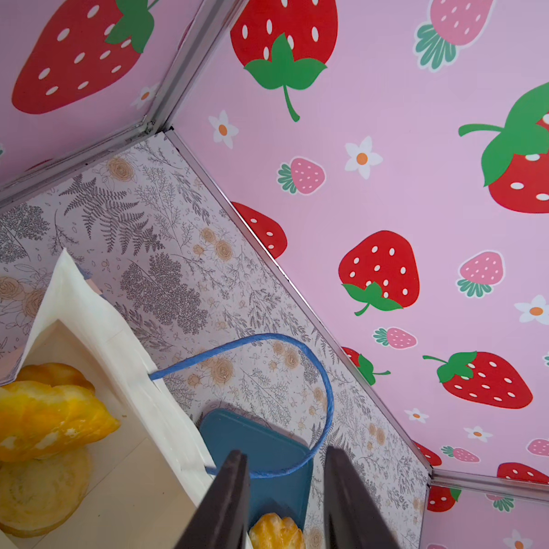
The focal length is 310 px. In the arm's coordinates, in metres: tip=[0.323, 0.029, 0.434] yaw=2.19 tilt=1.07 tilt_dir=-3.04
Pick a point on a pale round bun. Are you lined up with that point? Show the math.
Pale round bun: at (39, 490)
Where the gripper would land, going straight down: (81, 435)
Gap right in the picture ~ -0.021 m
Gap up in the picture ~ -0.047 m
Picture right, in the arm's axes = (cos(yaw), sin(yaw)) = (cos(2.19), sin(2.19)) = (-0.580, 0.814)
Picture up, in the arm's axes = (-sin(yaw), cos(yaw)) = (-0.814, -0.580)
Move = gap right * picture right + gap up * picture up = -0.021 * (-0.580, 0.814) + (-0.047) * (-0.814, -0.580) = (0.050, 0.010) m
Target = tip + move = (0.323, 0.029) + (0.050, 0.010) = (0.373, 0.039) m
Length of the move = sqrt(0.050**2 + 0.010**2) = 0.051 m
Lined up (within 0.02 m)? 0.051 >= 0.02, so no
